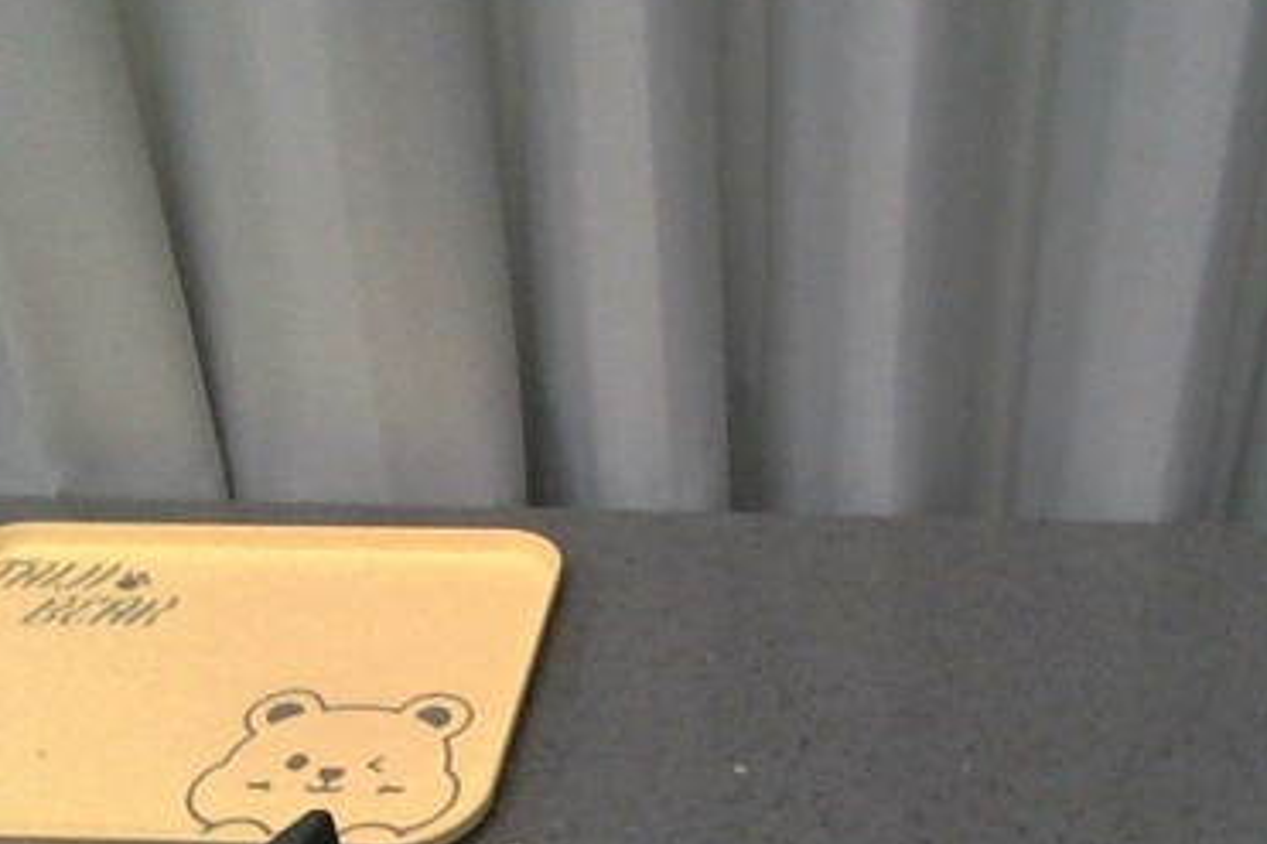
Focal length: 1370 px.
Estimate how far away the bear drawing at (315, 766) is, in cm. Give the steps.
Real size: about 9.7 cm
Endpoints: (217, 764), (453, 770)
Size in the image = sqrt((453 - 217)^2 + (770 - 764)^2) = 236 px
Distance = focal length * real size / size in the image = 1370 * 9.7 / 236 = 56.3 cm
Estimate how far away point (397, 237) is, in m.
0.655
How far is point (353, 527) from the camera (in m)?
0.697
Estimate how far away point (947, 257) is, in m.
0.677
